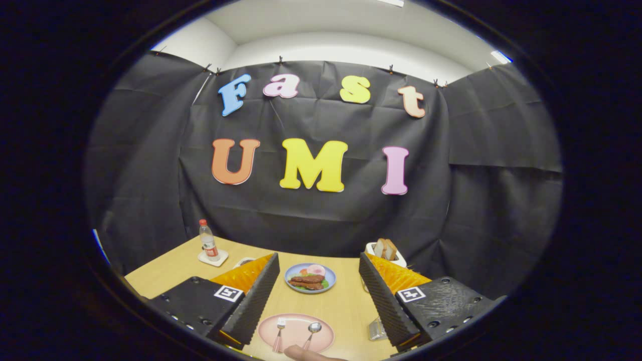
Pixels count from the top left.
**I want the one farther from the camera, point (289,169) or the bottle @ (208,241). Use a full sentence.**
Of point (289,169) and the bottle @ (208,241), the one with the larger depth is point (289,169).

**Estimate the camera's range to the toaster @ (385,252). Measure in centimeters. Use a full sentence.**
The estimated depth of the toaster @ (385,252) from the camera is 51.4 cm.

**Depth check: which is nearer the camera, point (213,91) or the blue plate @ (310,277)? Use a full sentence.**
Between point (213,91) and the blue plate @ (310,277), the one closer to the camera is the blue plate @ (310,277).

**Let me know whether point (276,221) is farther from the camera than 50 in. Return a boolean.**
false

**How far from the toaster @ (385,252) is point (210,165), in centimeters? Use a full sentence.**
The segment joining point (210,165) and the toaster @ (385,252) has a length of 106.3 cm.

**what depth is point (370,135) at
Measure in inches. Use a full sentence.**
The camera sees point (370,135) at a depth of 33.7 in.

